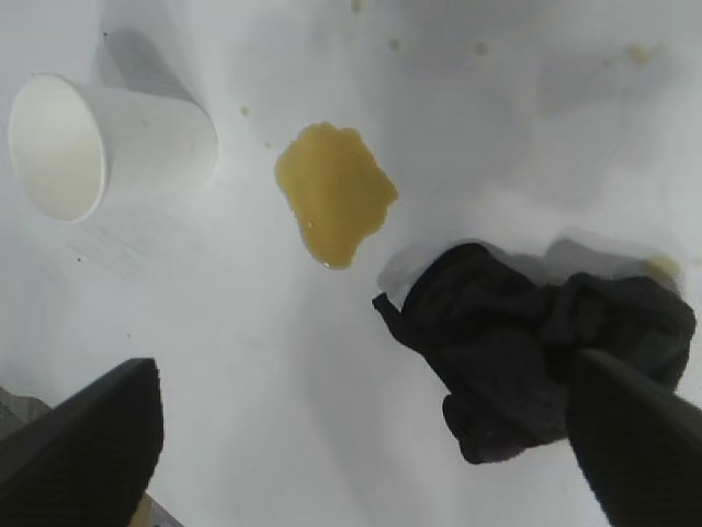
- pixel [575, 98]-pixel [253, 92] closer to camera: pixel [575, 98]
- distant one of pixel [157, 125], pixel [544, 58]: pixel [157, 125]
- depth order pixel [519, 428] vs pixel [106, 184] - farther: pixel [106, 184]
- pixel [632, 347] camera range (cm): 19.7
- range pixel [632, 347] to pixel [519, 428] (cm): 5.3
- pixel [253, 92] to pixel [575, 98] straight line (cm): 16.2
